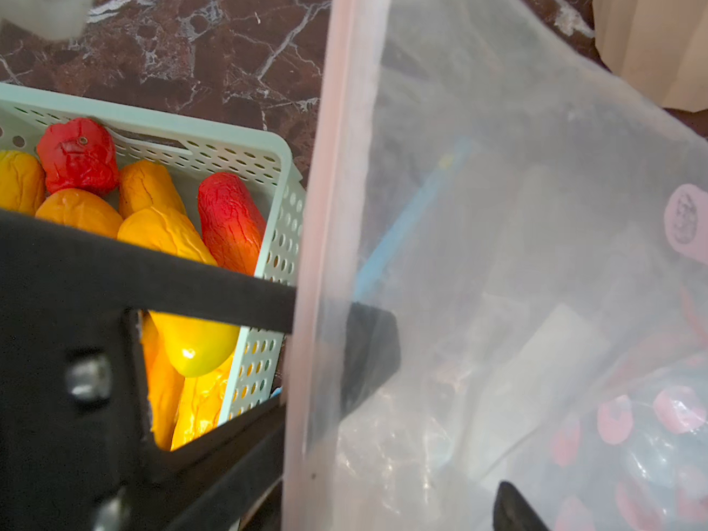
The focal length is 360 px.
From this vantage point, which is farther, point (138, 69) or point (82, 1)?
point (138, 69)

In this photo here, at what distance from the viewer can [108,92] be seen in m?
0.391

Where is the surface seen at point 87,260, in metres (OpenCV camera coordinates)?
(-0.041, -0.001, 0.061)

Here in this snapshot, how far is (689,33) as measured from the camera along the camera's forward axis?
0.678 feet

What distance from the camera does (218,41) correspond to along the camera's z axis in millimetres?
374

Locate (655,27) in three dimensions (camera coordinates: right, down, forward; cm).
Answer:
(19.4, -14.2, 22.3)

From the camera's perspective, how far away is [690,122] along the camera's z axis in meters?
0.270

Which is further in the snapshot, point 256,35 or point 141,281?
point 256,35

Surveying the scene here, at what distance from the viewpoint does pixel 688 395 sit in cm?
23.1

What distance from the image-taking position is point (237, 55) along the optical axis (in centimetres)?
36.7

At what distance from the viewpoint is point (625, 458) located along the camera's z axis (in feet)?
0.774

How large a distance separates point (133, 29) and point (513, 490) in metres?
0.484

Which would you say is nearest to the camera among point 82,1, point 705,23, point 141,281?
point 141,281

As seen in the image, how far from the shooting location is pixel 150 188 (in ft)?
1.028

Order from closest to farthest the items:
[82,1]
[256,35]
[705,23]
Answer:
1. [82,1]
2. [705,23]
3. [256,35]

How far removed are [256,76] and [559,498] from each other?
417 mm

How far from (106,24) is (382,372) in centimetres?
47.0

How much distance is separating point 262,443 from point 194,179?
0.309 meters

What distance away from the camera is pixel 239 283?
77mm

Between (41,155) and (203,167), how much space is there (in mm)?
109

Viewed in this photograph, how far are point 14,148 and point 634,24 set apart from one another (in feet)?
1.571

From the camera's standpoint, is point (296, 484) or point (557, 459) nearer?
point (296, 484)

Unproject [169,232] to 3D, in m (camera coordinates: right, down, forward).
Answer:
(-0.121, -0.019, 0.258)
